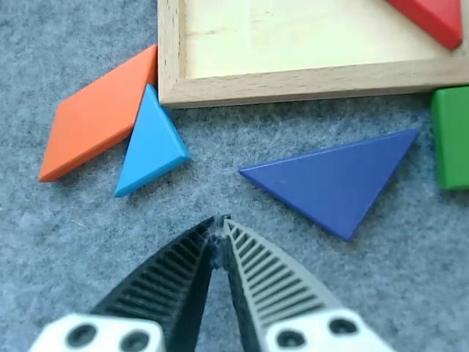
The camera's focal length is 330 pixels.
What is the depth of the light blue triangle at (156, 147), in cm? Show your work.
Real span ≈ 2.5 cm
Opposite edges: (131, 139), (189, 157)
Span in the image = √((189 − 131)² + (157 − 139)²) = 61 px
Distance from the camera = focal length × real span ÷ span in the image = 330 × 2.5 ÷ 61 = 13.5 cm
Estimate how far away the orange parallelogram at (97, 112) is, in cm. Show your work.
Real span ≈ 2.7 cm
Opposite edges: (82, 88), (116, 143)
Span in the image = √((116 − 82)² + (143 − 88)²) = 65 px
Distance from the camera = focal length × real span ÷ span in the image = 330 × 2.7 ÷ 65 = 13.7 cm
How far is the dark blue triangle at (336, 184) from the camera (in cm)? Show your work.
Real span ≈ 3.3 cm
Opposite edges: (328, 149), (349, 239)
Span in the image = √((349 − 328)² + (239 − 149)²) = 92 px
Distance from the camera = focal length × real span ÷ span in the image = 330 × 3.3 ÷ 92 = 11.8 cm
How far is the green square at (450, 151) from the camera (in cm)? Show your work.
Real span ≈ 3.5 cm
Opposite edges: (450, 88), (450, 188)
Span in the image = 188 − 88 = 100 px
Distance from the camera = focal length × real span ÷ span in the image = 330 × 3.5 ÷ 100 = 11.6 cm
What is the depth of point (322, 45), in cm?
12.9
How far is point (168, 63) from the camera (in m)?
0.132
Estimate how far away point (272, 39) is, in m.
0.132
